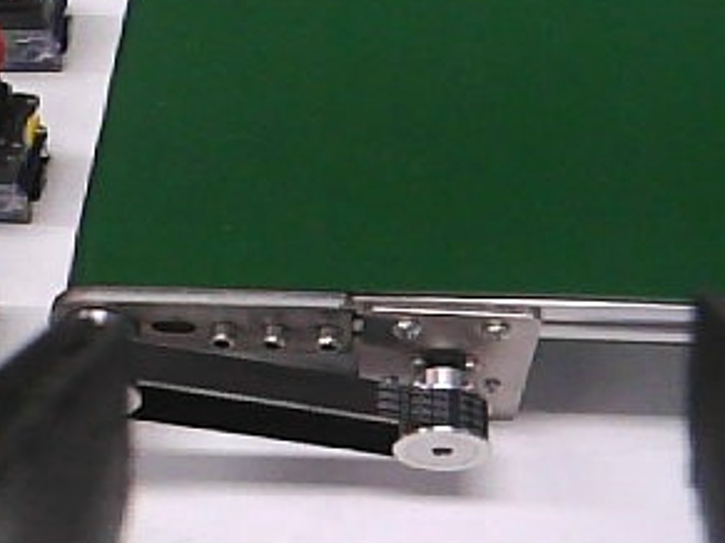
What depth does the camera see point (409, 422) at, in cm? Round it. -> Maybe 34 cm.
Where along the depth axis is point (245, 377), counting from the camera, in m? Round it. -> Somewhere near 0.33 m.
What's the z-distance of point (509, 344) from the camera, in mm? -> It's about 342 mm away.
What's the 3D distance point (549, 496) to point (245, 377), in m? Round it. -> Roughly 0.11 m in a straight line.
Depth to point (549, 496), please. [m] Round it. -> That's 0.38 m.
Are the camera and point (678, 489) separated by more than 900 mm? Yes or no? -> No.
